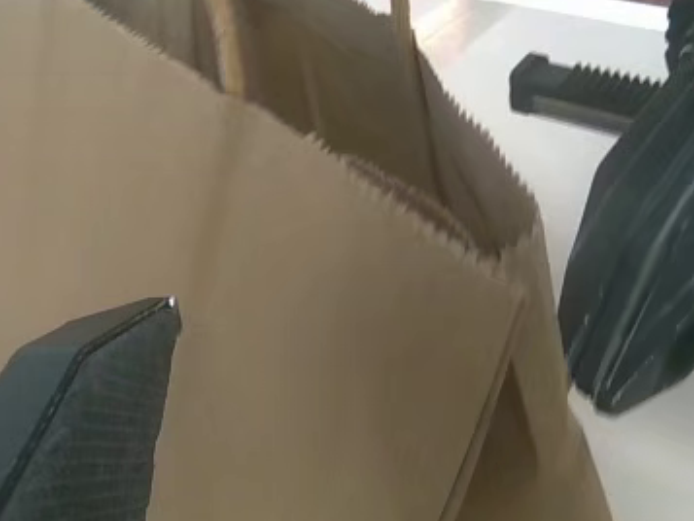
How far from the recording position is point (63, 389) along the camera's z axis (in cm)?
7.0

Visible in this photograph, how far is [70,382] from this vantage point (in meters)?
0.072

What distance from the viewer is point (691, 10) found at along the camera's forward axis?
0.475 feet

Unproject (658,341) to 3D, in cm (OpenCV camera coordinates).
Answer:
(4.3, 1.1, 10.5)

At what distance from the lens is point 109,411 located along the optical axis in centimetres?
7.8

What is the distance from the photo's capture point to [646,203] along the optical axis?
4.44 inches

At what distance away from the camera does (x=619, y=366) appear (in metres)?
0.104

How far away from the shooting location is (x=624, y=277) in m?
0.106

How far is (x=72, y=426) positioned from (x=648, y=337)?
2.94 inches

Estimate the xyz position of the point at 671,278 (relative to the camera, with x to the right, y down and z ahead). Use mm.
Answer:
(46, 3, 106)

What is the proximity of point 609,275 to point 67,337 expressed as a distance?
7.1 cm

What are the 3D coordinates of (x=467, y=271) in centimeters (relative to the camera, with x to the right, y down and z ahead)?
(1.4, 0.1, 9.1)

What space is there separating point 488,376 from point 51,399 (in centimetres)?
4.8

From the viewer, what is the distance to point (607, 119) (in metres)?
0.188

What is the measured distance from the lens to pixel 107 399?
7.8cm
